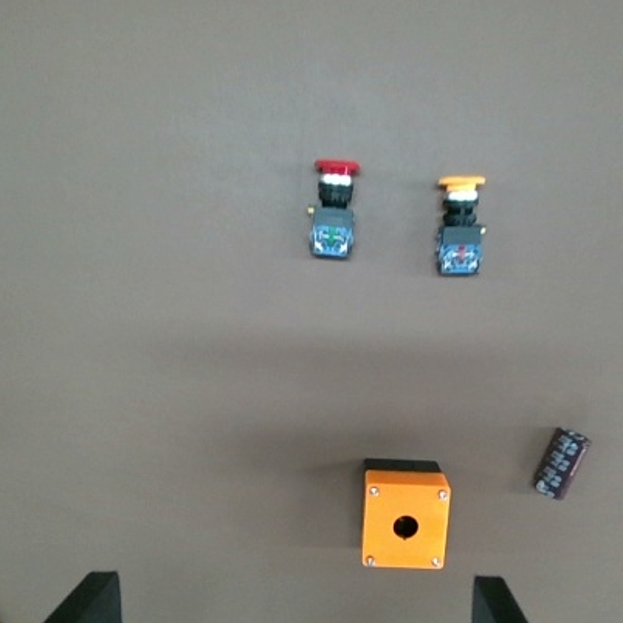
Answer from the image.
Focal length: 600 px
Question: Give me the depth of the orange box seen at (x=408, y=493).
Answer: Roughly 0.513 m from the viewpoint.

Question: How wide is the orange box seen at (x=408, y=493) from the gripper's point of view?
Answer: Looks like 0.072 m.

